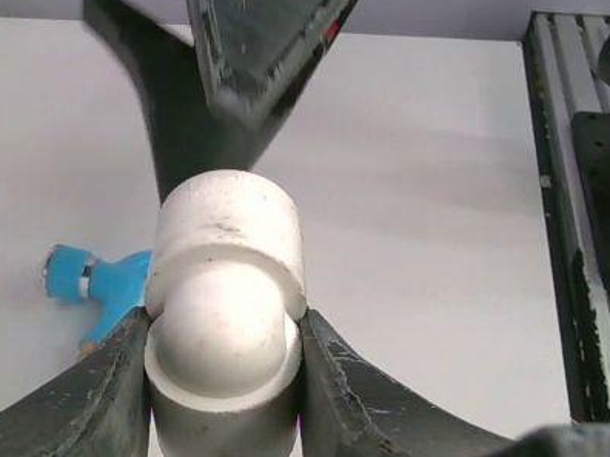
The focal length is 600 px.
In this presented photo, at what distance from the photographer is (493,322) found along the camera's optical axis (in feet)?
1.336

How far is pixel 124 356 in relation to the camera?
10.7 centimetres

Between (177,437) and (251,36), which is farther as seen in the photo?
(251,36)

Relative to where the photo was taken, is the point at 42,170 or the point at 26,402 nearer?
the point at 26,402

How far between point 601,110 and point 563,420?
335 millimetres

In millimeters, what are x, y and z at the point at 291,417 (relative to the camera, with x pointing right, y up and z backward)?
(-3, -40, -125)

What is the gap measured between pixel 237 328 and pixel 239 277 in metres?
0.012

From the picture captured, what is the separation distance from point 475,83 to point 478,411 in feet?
1.206

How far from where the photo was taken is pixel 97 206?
1.596 ft

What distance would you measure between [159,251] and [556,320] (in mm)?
347

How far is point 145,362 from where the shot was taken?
0.120m

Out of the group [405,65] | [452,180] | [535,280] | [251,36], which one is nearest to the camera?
[251,36]

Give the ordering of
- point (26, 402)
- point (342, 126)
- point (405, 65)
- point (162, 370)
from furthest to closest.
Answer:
point (405, 65) > point (342, 126) > point (162, 370) > point (26, 402)

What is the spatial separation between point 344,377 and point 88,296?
1.102 ft

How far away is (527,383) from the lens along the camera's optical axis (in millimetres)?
374

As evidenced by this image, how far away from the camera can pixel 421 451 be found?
6.7cm

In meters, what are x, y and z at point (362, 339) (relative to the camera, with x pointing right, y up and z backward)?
(0.037, -0.072, -0.395)

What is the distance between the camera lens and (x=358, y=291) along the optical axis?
42.4cm

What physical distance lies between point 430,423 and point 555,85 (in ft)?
1.977

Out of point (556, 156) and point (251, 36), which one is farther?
point (556, 156)

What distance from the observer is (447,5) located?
2.383 ft

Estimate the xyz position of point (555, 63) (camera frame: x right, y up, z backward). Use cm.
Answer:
(25.1, 16.7, -64.5)

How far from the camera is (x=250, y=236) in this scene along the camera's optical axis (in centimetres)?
12.4
